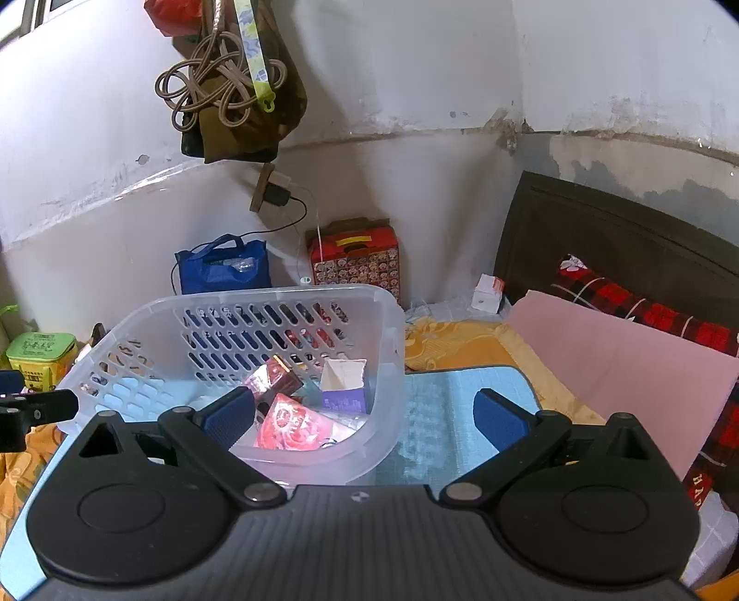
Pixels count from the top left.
From the viewpoint of this photo, the spot at pixel (231,583) is 1.3 inches away.
From the viewpoint of this photo, the spot at pixel (203,95) is 20.5 inches away.
From the viewpoint of this photo, the spot at pixel (395,347) is 8.5 inches away.
From the viewpoint of this photo, the spot at pixel (275,417) is 8.9 inches away.
From the viewpoint of this photo, the spot at pixel (304,41) is 27.1 inches away.
From the viewpoint of this photo, the spot at pixel (634,251) is 24.4 inches away.
The spot at pixel (132,371) appears at a camera distance of 11.4 inches.
The distance of the spot at pixel (395,347) from the spot at pixel (634,251) is about 29.7 inches.
